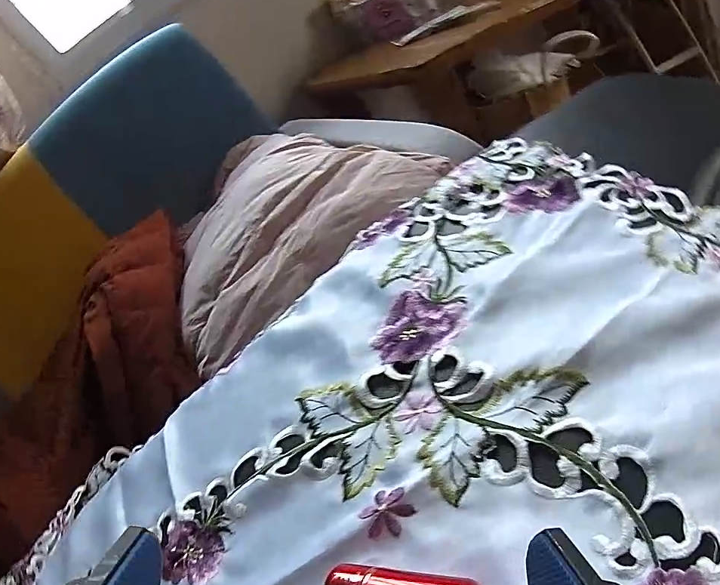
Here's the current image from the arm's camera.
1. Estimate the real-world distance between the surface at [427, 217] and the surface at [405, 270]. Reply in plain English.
The estimated distance from the surface at [405, 270] to the surface at [427, 217] is 0.067 metres.
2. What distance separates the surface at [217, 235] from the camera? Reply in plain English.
Measured from the camera, the surface at [217, 235] is 0.582 metres away.
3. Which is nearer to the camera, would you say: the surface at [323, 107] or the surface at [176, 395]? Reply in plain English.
Depth-wise, of the surface at [323, 107] and the surface at [176, 395], the nearer is the surface at [176, 395].
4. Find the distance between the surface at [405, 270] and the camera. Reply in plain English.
Measured from the camera, the surface at [405, 270] is 0.347 metres away.
